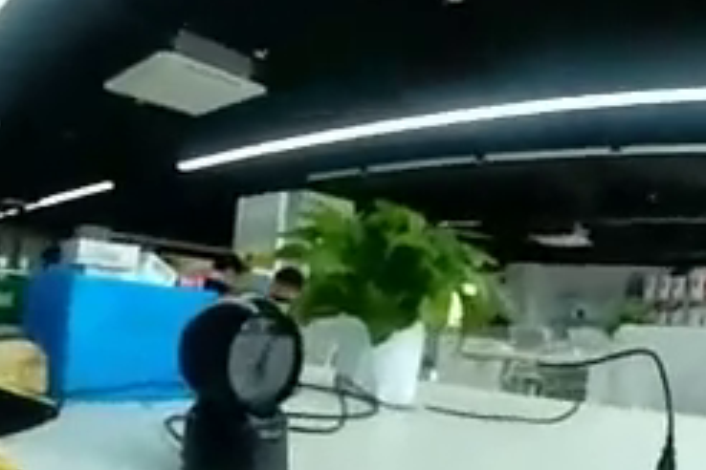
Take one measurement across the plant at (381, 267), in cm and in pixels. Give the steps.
Real size ≈ 27.0 cm
Edges: (306, 284), (477, 246)
Size in the image = √((477 − 306)² + (284 − 246)²) = 175 px
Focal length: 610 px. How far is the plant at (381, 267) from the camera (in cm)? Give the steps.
Depth = focal length × real size ÷ size in the image = 610 × 27.0 ÷ 175 = 94.1 cm
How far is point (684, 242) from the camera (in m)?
4.94
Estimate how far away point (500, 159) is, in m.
4.94
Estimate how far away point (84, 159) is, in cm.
542.9
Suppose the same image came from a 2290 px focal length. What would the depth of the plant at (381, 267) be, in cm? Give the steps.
Depth = focal length × real size ÷ size in the image = 2290 × 27.0 ÷ 175 = 353.3 cm
